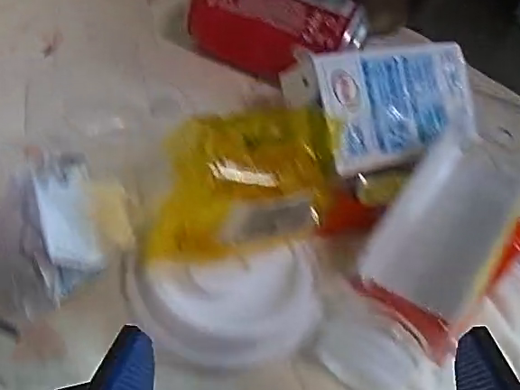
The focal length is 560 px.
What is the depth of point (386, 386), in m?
0.240
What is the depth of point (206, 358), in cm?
22.8
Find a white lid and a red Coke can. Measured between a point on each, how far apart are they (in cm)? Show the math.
White lid: pixel (236, 312), depth ≈ 23.2 cm
Red Coke can: pixel (252, 19), depth ≈ 32.9 cm
Offset in the image plane ≈ 15.7 cm
Depth offset = 32.9 - 23.2 = 9.7 cm
Straight-line distance = sqrt(offset in the image plane^2 + depth offset^2) = sqrt(15.7^2 + 9.7^2) = 18.5 cm
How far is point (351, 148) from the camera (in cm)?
28.8
